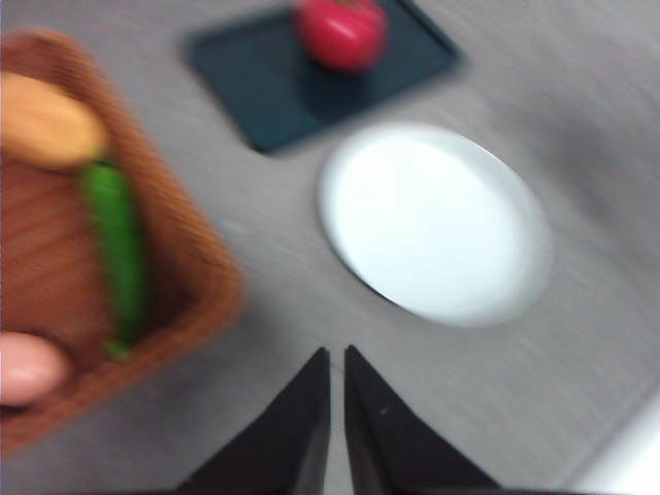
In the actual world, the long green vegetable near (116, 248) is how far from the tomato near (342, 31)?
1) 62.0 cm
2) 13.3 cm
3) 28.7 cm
3
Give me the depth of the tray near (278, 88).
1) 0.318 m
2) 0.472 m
2
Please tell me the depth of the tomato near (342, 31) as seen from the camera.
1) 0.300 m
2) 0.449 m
2
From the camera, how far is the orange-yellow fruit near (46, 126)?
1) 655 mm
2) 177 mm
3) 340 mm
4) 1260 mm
3
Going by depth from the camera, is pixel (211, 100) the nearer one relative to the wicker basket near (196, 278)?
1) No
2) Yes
1
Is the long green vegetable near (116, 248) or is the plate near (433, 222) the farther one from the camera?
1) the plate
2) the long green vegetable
1
